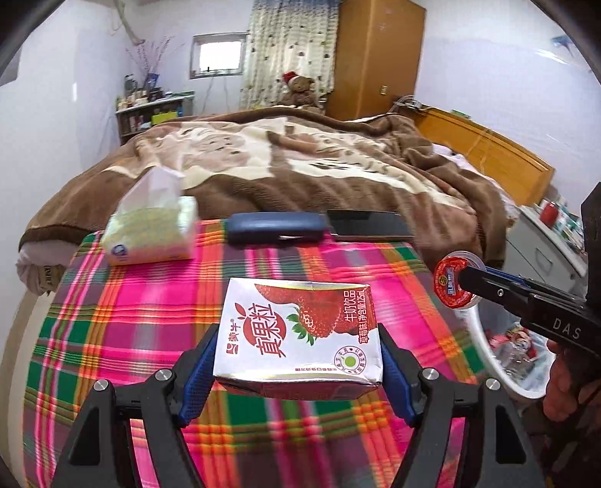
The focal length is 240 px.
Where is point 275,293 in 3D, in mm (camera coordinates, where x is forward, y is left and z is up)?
(104, 11, -22)

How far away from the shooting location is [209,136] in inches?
39.72

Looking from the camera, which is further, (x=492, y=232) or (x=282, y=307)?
(x=492, y=232)

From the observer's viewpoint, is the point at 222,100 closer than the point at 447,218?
No

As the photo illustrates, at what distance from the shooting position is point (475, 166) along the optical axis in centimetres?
109.6

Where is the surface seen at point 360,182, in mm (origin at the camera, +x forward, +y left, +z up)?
(626, -166, 172)

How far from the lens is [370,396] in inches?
7.01

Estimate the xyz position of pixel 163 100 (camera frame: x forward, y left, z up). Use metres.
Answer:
(1.556, 1.192, 1.310)

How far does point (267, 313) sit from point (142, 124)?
2.457 meters

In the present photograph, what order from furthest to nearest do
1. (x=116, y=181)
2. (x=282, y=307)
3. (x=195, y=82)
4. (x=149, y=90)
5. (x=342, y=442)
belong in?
(x=195, y=82) → (x=149, y=90) → (x=116, y=181) → (x=342, y=442) → (x=282, y=307)

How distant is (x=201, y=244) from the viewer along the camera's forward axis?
32.0cm

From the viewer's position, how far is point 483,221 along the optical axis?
26.16 inches

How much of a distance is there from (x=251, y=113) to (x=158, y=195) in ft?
4.191

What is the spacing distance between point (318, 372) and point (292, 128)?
4.421 ft

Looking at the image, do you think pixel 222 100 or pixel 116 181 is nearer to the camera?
pixel 116 181

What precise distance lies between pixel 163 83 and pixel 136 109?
436 mm

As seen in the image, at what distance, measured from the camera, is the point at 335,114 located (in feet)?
6.893

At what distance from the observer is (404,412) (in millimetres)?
61

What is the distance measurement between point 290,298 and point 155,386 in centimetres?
6.9

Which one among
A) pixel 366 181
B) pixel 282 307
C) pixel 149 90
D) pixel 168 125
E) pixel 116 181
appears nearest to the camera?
pixel 282 307

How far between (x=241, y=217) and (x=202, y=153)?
0.635 m

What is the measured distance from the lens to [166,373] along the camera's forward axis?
67mm

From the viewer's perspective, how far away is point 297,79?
199.6 cm
